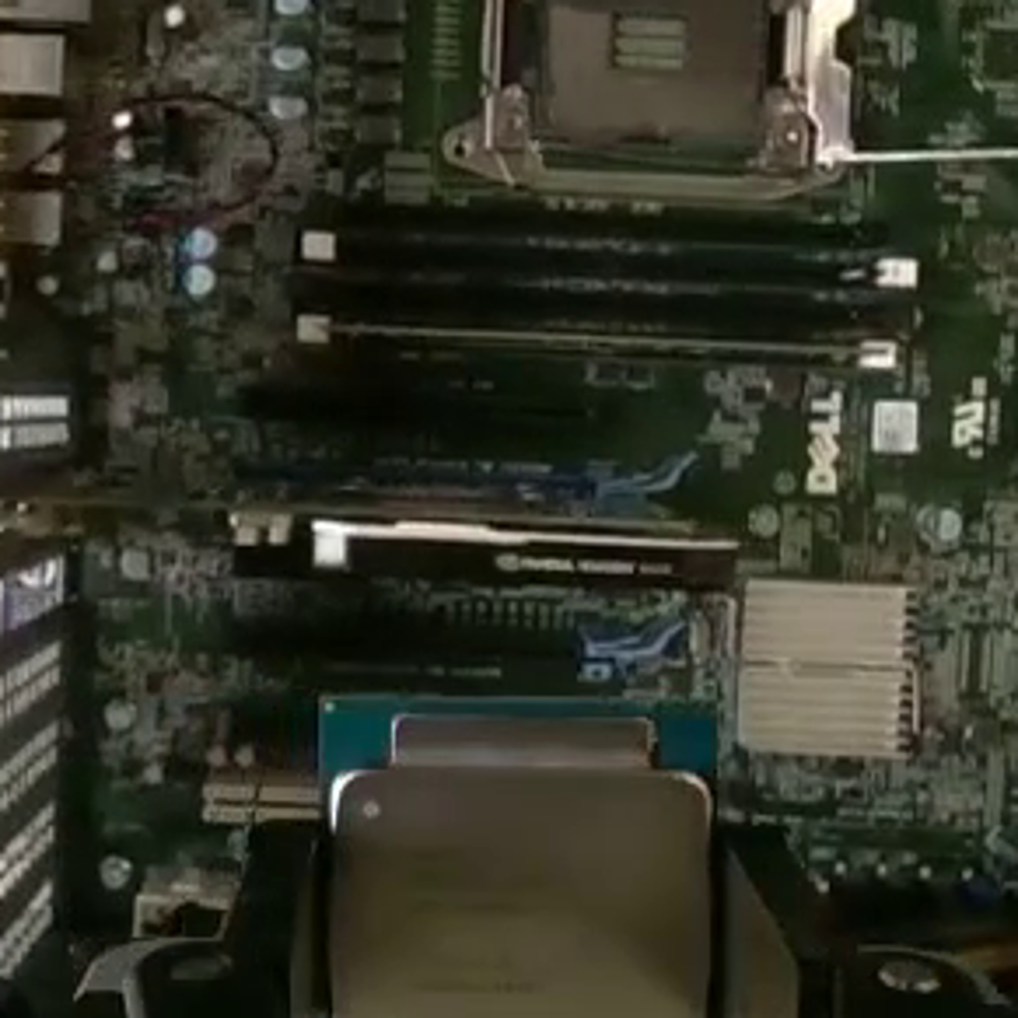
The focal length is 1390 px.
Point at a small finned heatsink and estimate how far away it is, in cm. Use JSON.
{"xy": [827, 662], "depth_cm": 35.7}
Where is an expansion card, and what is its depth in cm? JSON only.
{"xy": [481, 543], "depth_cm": 29.0}
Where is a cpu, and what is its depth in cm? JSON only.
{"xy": [515, 932], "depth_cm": 15.6}
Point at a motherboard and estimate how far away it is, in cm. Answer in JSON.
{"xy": [970, 505], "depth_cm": 36.1}
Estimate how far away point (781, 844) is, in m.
0.154
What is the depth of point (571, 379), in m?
0.359
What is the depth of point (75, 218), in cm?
35.2
